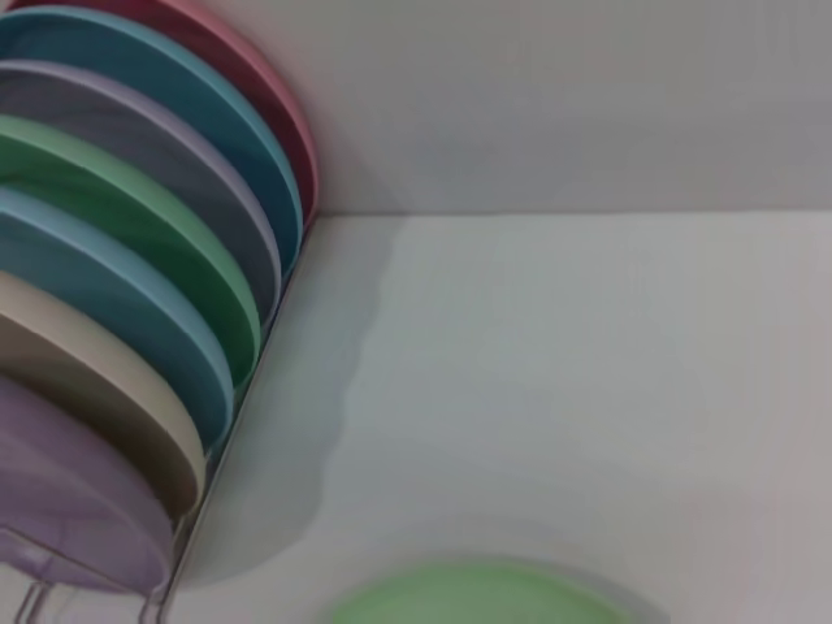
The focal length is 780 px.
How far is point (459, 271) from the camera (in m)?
0.436
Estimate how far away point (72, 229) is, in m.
0.315
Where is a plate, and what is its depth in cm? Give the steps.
Location: (56, 351)
Endpoints: (74, 416), (130, 349)
Apparent size = √((130 − 74)² + (416 − 349)²) = 87 px
Actual size ≈ 3.4 cm
Depth = focal length × actual size / apparent size = 780 × 3.4 / 87 = 30.5 cm
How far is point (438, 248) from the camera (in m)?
0.453
